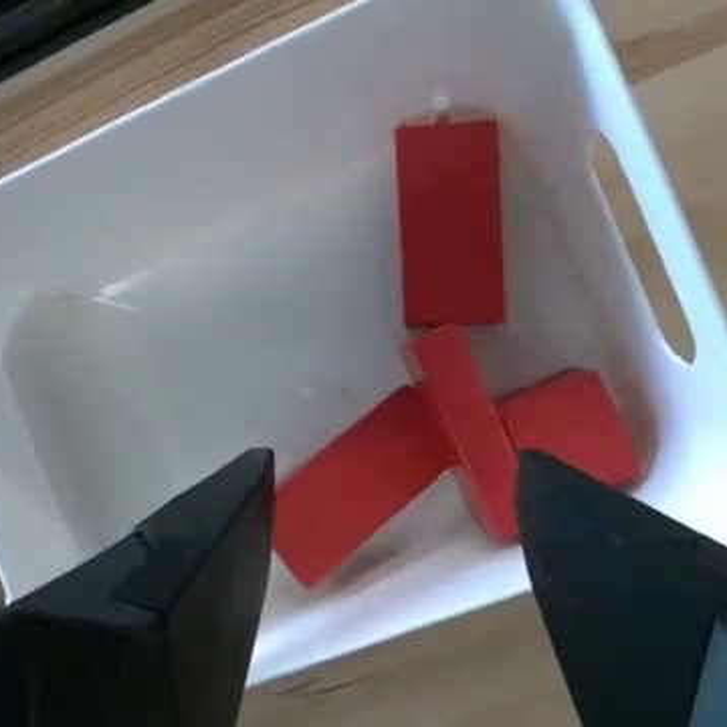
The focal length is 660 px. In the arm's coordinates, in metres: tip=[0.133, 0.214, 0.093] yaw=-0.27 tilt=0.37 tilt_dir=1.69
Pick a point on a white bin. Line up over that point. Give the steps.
White bin: pixel (124, 322)
Going straight down, the gripper lands at: (424, 431)
Gap right in the picture ≈ -0.105 m
Gap up in the picture ≈ 0.036 m
Picture right, in the arm's axes = (cos(yaw), sin(yaw)) = (cos(-0.27), sin(-0.27)) = (0.964, -0.267)
Picture up, in the arm's axes = (-sin(yaw), cos(yaw)) = (0.267, 0.964)
Move = gap right × picture right + gap up × picture up = -0.105 × (0.964, -0.267) + 0.036 × (0.267, 0.964) = (-0.092, 0.063) m
Goal = tip + move = (0.133, 0.214) + (-0.092, 0.063) = (0.041, 0.277) m
Length of the move = √((-0.092)² + 0.063²) = 0.112 m
Lined up to begin with (within 0.02 m)? 0.112 ≥ 0.02, so no
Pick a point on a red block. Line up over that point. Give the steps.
Red block: pixel (447, 152)
Going straight down, the gripper lands at: (424, 431)
Gap right in the picture ≈ 0.007 m
Gap up in the picture ≈ 0.084 m
Picture right, in the arm's axes = (cos(yaw), sin(yaw)) = (cos(-0.27), sin(-0.27)) = (0.964, -0.267)
Picture up, in the arm's axes = (-sin(yaw), cos(yaw)) = (0.267, 0.964)
Move = gap right × picture right + gap up × picture up = 0.007 × (0.964, -0.267) + 0.084 × (0.267, 0.964) = (0.029, 0.079) m
Goal = tip + move = (0.133, 0.214) + (0.029, 0.079) = (0.162, 0.293) m
Length of the move = √(0.029² + 0.079²) = 0.084 m
Lined up to begin with (within 0.02 m)? 0.084 ≥ 0.02, so no
